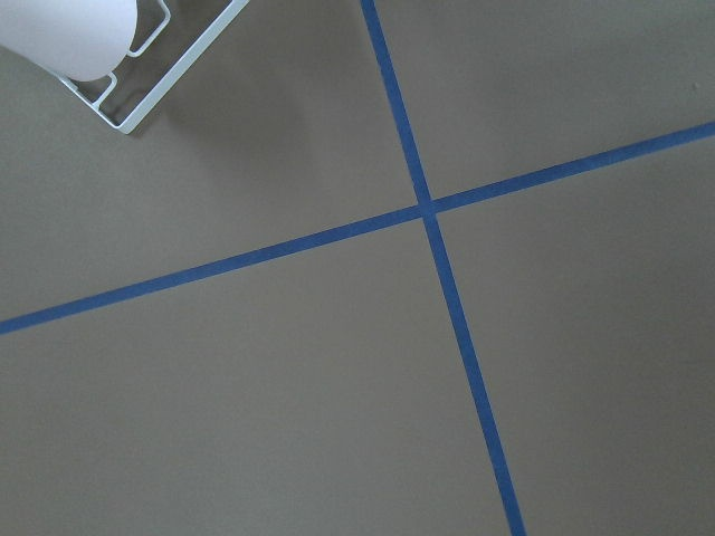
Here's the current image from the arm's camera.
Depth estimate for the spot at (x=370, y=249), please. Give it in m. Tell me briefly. Maybe 0.379 m.
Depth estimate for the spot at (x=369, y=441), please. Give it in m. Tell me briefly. Maybe 0.372 m.
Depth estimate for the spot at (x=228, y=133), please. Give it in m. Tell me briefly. Maybe 0.393 m.
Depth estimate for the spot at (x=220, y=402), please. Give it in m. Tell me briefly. Maybe 0.383 m.
